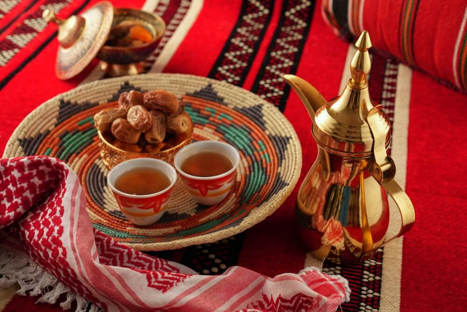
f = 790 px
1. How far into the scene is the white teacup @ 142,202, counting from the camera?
74.6 cm
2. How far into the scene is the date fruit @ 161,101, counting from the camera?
83.7 cm
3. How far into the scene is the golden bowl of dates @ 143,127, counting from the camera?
81.1 cm
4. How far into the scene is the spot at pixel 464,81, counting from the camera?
96.5 cm
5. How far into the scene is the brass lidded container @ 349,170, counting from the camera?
69.9 cm
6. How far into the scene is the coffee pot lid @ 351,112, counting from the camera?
67.6 cm
